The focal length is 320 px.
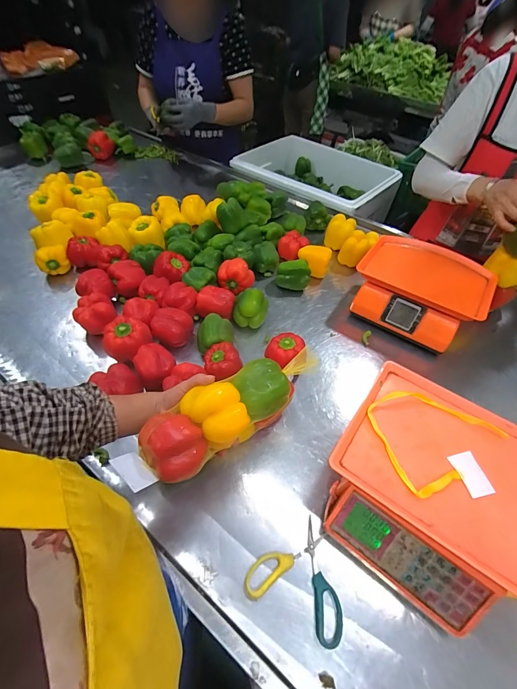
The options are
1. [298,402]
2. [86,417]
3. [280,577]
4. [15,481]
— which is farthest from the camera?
[298,402]

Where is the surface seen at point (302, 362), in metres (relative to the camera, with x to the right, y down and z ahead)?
(0.074, 0.030, 0.532)

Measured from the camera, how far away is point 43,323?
768 millimetres

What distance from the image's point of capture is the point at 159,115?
4.002ft

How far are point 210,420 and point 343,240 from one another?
0.715 m

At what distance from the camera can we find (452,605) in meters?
0.416

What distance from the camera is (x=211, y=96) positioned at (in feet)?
4.326

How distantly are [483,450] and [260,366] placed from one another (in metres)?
0.359

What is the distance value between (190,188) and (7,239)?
2.276 feet

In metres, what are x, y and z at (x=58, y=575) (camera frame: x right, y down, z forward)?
(-0.121, 0.139, 0.192)

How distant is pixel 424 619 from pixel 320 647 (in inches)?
6.05

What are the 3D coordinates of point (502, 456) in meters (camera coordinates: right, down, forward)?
(0.364, 0.167, 0.476)

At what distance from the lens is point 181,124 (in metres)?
1.268

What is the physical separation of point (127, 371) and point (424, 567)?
0.560 meters

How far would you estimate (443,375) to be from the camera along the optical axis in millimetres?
732

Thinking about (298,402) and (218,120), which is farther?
(218,120)

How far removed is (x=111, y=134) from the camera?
4.801ft

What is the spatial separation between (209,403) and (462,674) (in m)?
0.475

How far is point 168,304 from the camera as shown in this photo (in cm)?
73.3

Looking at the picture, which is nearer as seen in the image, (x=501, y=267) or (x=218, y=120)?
(x=501, y=267)

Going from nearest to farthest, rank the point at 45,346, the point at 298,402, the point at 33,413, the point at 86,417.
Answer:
the point at 33,413, the point at 86,417, the point at 298,402, the point at 45,346

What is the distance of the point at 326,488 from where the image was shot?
54.3cm

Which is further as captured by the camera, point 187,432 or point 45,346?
point 45,346
